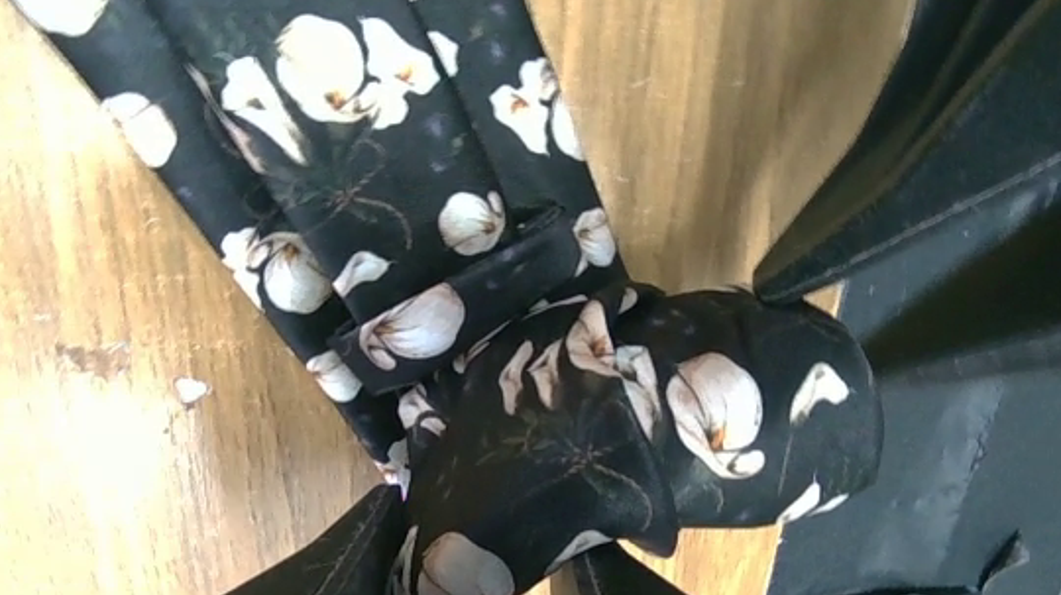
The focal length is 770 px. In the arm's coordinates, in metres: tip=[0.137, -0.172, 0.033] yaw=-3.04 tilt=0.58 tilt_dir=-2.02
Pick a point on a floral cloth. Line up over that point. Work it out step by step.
Floral cloth: pixel (340, 97)
Going straight down, the gripper lands at: (443, 468)
Error right in the image ≈ -0.018 m
Error up in the image ≈ 0.074 m
Image right, in the arm's axes = (cos(yaw), sin(yaw)) = (cos(-3.04), sin(-3.04)) = (-0.995, -0.101)
Image up, in the arm's axes = (-sin(yaw), cos(yaw)) = (0.101, -0.995)
Move = error right × image right + error up × image up = -0.018 × (-0.995, -0.101) + 0.074 × (0.101, -0.995) = (0.025, -0.072) m
New position = tip + move = (0.137, -0.172) + (0.025, -0.072) = (0.162, -0.244) m
Distance to move = √(0.025² + (-0.072)²) = 0.076 m
Lined up before the move (within 0.02 m)? 0.076 ≥ 0.02, so no
